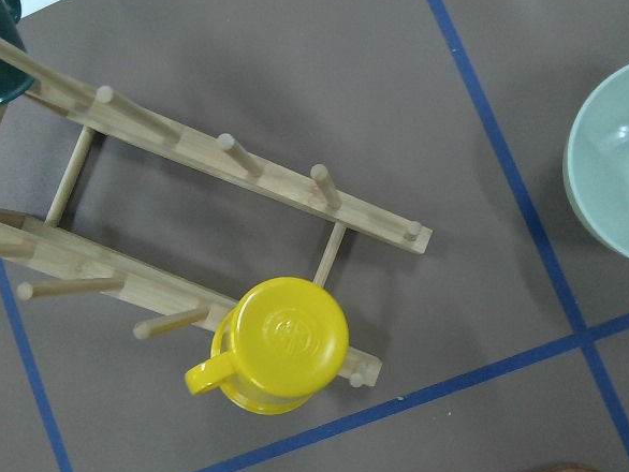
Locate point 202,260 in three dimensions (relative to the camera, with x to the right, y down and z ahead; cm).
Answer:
(-8.7, 1.9, 38.7)

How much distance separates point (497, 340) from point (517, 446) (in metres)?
0.076

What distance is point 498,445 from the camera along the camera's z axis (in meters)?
0.348

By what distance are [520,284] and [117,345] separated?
1.011 ft

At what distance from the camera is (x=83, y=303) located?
0.398m

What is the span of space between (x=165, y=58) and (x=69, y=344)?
24.0cm

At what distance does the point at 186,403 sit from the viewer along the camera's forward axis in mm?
381

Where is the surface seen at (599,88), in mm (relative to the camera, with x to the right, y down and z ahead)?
(174, -90, 301)

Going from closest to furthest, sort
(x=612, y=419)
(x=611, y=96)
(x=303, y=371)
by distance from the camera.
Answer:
1. (x=303, y=371)
2. (x=611, y=96)
3. (x=612, y=419)

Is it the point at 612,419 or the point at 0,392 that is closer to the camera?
the point at 612,419

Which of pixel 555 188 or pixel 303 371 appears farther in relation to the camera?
pixel 555 188

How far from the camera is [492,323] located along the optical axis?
0.355 meters

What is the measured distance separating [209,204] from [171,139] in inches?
3.12

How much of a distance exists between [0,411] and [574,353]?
0.443 meters

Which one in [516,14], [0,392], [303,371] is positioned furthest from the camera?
[0,392]

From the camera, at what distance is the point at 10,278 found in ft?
1.338

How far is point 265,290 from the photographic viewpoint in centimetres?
27.5

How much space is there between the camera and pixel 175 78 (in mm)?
401

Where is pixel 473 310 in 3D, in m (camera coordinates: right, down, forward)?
(0.115, 0.054, 0.357)

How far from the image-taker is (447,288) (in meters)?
0.361

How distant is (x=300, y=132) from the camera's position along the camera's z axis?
384mm

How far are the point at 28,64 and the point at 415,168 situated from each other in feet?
0.824

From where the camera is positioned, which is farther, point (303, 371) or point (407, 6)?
point (407, 6)
